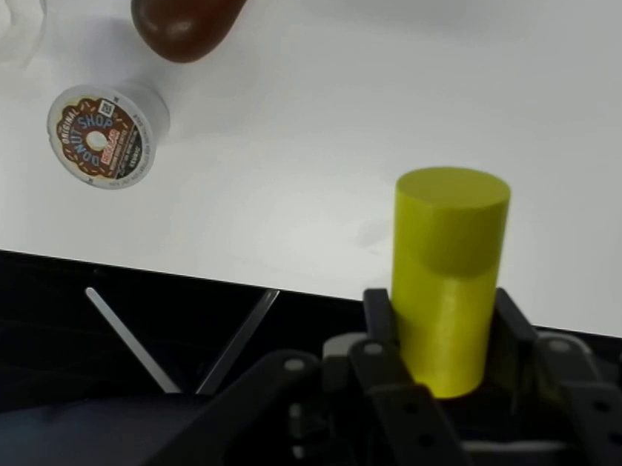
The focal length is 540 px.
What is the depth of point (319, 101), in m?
0.289
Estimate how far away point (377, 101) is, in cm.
28.9
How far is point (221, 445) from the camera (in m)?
0.094
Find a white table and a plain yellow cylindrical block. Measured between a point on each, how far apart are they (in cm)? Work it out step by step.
White table: at (276, 206), depth: about 32.0 cm
Plain yellow cylindrical block: at (451, 279), depth: about 13.4 cm
Gap across the image: about 7.3 cm
Depth gap = 32.0 - 13.4 = 18.6 cm
Distance = sqrt(gap across the image^2 + depth gap^2) = sqrt(7.3^2 + 18.6^2) = 20.0 cm
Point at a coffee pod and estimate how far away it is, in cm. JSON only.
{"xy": [102, 138], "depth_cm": 25.0}
